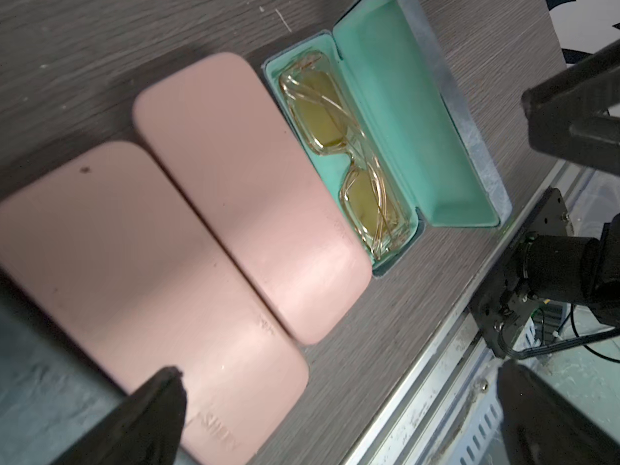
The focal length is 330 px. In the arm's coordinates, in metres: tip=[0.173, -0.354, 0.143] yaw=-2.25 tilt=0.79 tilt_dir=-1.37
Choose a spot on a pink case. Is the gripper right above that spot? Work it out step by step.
Pink case: at (98, 238)
Going straight down, the gripper lands at: (238, 319)
Error right in the image: about -0.063 m
Error up in the image: about 0.040 m
Image right, in the arm's axes = (cos(yaw), sin(yaw)) = (cos(-2.25), sin(-2.25)) = (-0.628, -0.778)
Image up, in the arm's axes = (-sin(yaw), cos(yaw)) = (0.778, -0.628)
Move = error right * image right + error up * image up = -0.063 * (-0.628, -0.778) + 0.040 * (0.778, -0.628) = (0.071, 0.024) m
Goal = tip + move = (0.173, -0.354) + (0.071, 0.024) = (0.244, -0.330) m
Length of the move = sqrt(0.071^2 + 0.024^2) = 0.075 m
Lined up (within 0.02 m)? 0.075 >= 0.02, so no
